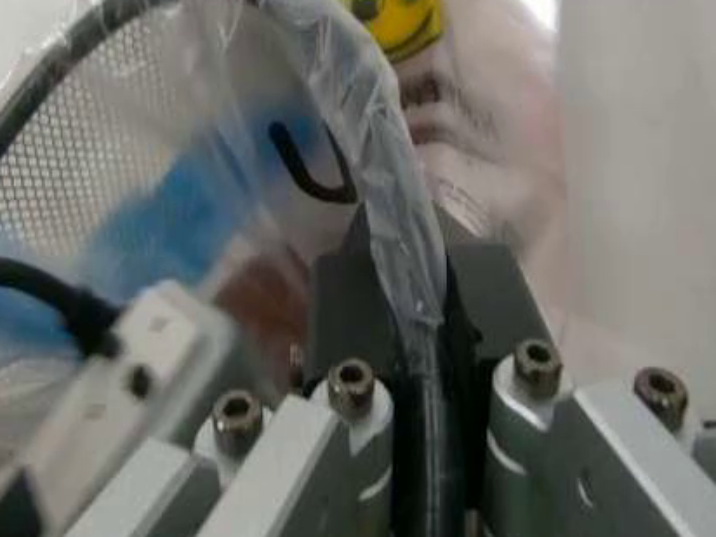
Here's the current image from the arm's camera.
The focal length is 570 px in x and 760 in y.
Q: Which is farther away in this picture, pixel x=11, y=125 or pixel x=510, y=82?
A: pixel x=510, y=82
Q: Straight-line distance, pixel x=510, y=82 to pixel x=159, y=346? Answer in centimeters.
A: about 24.2 cm
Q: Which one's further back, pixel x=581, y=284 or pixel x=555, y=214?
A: pixel x=581, y=284
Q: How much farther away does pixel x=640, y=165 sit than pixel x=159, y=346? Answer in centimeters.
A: about 28.4 cm
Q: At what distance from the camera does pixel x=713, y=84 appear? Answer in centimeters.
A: about 38.2 cm
